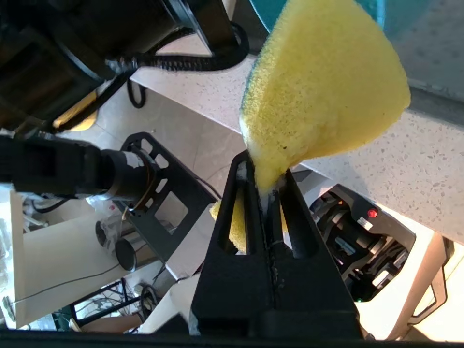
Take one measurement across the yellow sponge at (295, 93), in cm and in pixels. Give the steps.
True size ≈ 5.8 cm
Endpoints: (241, 131), (384, 34)
Size in the image = √((384 - 241)² + (131 - 34)²) = 173 px
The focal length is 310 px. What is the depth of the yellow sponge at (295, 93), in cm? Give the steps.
Distance = focal length · true size / size in the image = 310 · 5.8 / 173 = 10.4 cm
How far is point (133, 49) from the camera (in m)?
0.195
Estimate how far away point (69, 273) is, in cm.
176.8
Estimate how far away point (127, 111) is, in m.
2.121
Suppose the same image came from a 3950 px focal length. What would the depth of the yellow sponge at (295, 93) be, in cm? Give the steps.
Distance = focal length · true size / size in the image = 3950 · 5.8 / 173 = 132.4 cm
